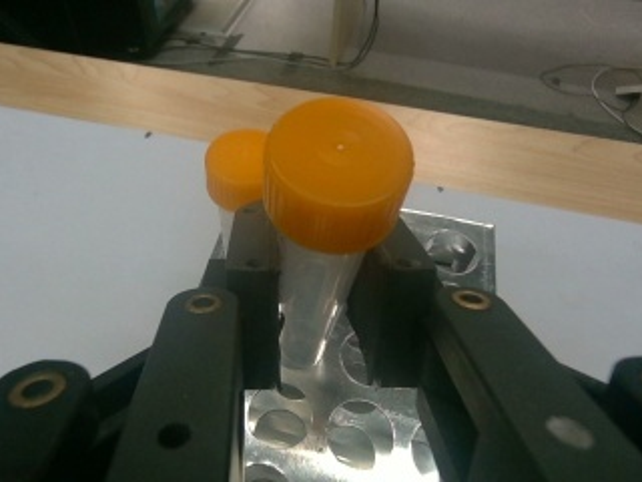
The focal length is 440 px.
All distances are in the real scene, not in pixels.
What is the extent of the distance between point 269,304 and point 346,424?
0.213ft

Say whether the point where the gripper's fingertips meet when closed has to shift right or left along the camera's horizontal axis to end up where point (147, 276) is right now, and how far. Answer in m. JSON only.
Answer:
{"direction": "left", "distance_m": 0.094}

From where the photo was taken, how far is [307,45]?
163.1cm

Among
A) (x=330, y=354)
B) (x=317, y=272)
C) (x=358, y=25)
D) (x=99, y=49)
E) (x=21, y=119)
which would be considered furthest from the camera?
(x=358, y=25)

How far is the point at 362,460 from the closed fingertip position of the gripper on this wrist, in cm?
5.6

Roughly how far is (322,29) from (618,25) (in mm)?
1154

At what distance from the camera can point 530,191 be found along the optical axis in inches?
12.33

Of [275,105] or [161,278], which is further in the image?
[275,105]

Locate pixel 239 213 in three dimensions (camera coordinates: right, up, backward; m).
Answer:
(-0.019, 0.006, -0.100)

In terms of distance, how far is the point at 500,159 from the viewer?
1.084ft

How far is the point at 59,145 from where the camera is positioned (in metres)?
0.287

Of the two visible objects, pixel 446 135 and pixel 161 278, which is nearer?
pixel 161 278

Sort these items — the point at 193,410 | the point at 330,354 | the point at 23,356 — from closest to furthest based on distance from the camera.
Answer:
the point at 193,410
the point at 330,354
the point at 23,356

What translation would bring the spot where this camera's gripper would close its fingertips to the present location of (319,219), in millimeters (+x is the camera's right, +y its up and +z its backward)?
(2, 10, 50)

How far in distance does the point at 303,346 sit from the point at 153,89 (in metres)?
0.329

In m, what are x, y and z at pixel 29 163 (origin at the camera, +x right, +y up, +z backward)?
(-0.197, 0.052, -0.276)

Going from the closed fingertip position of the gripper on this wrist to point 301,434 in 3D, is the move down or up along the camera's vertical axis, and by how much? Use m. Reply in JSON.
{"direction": "down", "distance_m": 0.048}

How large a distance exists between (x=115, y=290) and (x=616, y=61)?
1.954 m

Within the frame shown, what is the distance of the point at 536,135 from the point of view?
349 millimetres

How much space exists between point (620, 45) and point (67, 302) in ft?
6.843

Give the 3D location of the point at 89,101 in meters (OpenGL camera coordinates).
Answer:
(-0.194, 0.117, -0.347)

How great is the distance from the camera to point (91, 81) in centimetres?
36.4

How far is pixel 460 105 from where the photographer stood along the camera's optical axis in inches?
57.38

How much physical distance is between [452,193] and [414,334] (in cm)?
21.4

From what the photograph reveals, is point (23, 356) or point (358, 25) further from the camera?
point (358, 25)

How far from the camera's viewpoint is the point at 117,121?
13.20 inches

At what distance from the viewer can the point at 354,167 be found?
0.062 meters
